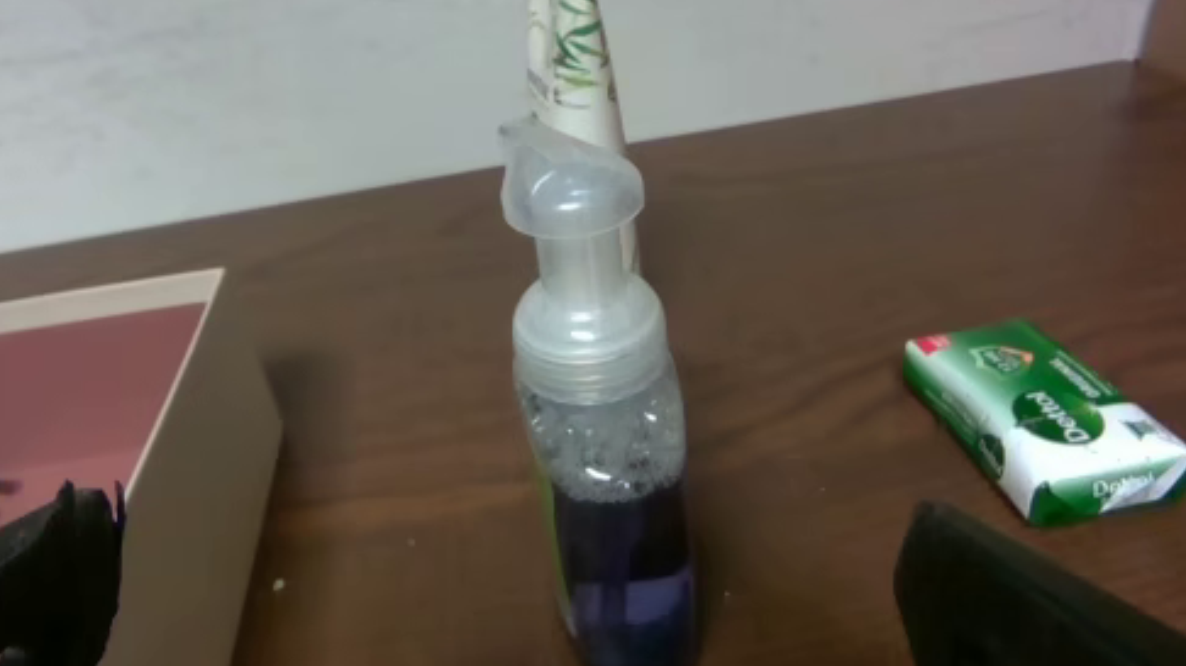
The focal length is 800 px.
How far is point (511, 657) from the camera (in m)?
0.267
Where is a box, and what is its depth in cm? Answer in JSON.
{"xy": [91, 386], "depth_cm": 35.0}
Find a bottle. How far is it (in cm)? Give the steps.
Position in the image: (601, 406)
Opposite edges: (525, 418), (678, 390)
Apparent span = sqrt((678 - 525)**2 + (418 - 390)**2) = 156 px
Real span ~ 4.1 cm
Depth = focal length * real span / apparent span = 800 * 4.1 / 156 = 21.0 cm
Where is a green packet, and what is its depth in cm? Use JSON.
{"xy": [1079, 454], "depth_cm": 27.2}
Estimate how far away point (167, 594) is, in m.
0.235
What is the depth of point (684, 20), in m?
0.565
